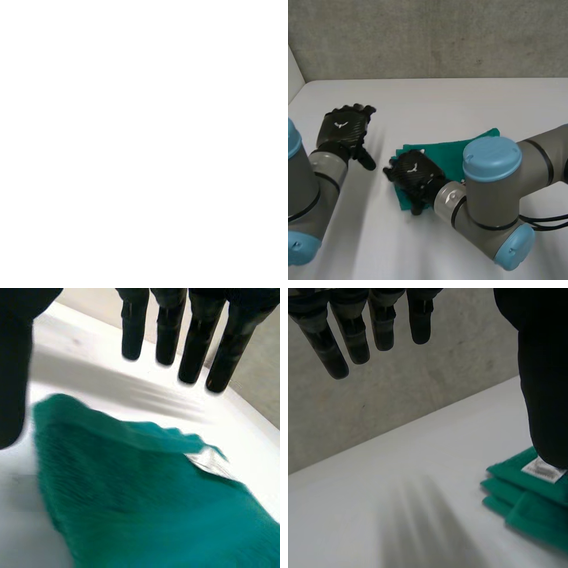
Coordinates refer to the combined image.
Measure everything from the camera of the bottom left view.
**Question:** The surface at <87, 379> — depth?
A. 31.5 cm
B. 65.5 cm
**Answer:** A

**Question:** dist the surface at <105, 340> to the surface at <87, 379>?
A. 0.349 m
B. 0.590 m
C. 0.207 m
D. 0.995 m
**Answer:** C

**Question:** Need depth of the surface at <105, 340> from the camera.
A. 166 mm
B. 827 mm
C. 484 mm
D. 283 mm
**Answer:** C

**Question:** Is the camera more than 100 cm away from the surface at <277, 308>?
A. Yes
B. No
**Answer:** B

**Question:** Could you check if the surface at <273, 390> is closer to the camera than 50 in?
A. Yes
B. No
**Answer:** A

